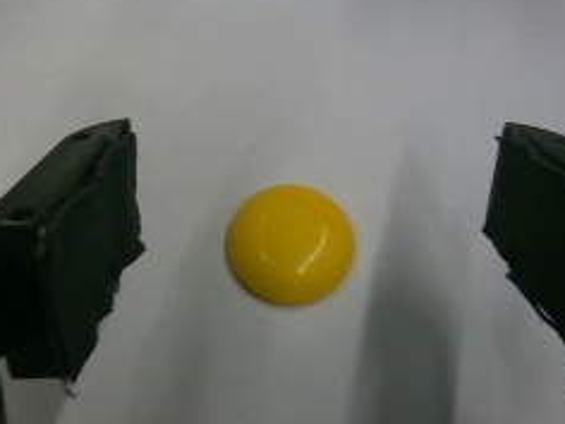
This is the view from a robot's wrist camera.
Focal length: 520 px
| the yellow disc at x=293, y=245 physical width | 3.0 cm |
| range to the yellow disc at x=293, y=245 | 11.7 cm |
